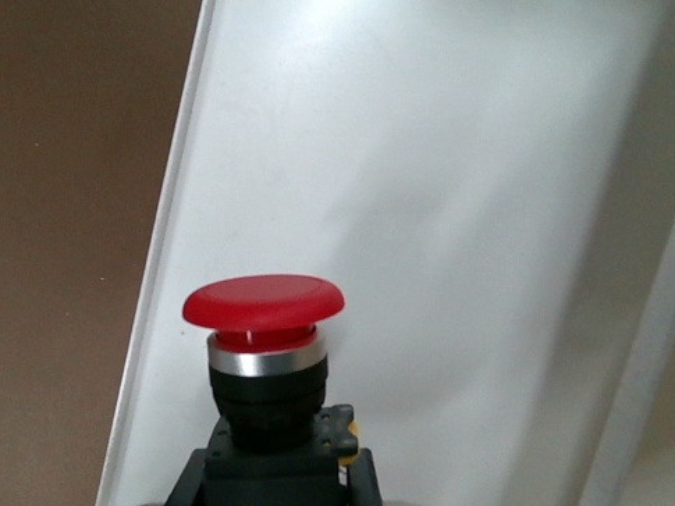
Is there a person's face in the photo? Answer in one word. No
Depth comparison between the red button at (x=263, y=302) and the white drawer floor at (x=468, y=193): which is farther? the white drawer floor
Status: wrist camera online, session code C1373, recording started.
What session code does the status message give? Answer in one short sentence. The session code is C1373.
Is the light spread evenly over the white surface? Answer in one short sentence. No, the white surface is bright in some areas and has soft shadows in others.
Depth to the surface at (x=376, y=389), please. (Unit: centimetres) approximately 20.4 cm
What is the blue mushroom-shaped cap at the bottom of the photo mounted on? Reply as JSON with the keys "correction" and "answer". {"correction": "The mushroom-shaped cap is red, not blue.", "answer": "It is mounted on a black base with a silver ring."}
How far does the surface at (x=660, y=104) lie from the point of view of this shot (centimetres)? approximately 19.5 cm
